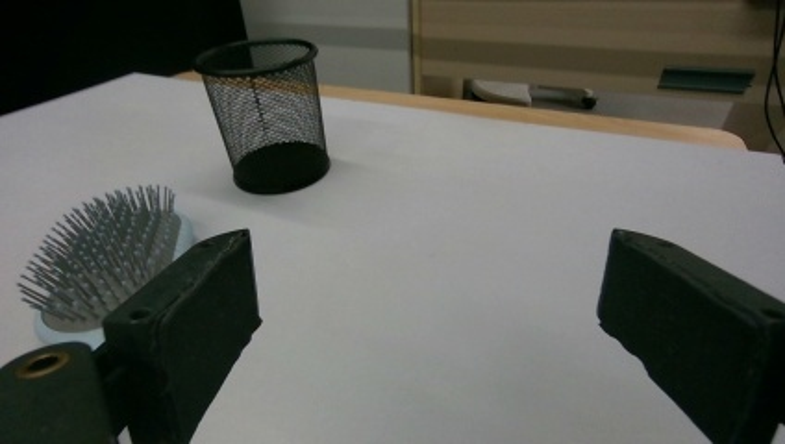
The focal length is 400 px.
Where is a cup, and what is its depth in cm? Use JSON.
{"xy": [265, 113], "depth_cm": 28.4}
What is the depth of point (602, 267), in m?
0.234
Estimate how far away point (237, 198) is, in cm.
31.8
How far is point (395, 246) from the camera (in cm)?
26.0
